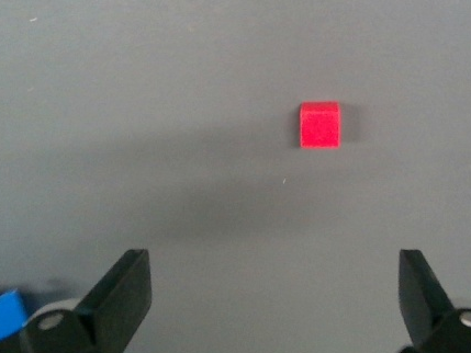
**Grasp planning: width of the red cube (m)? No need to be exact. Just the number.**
0.04

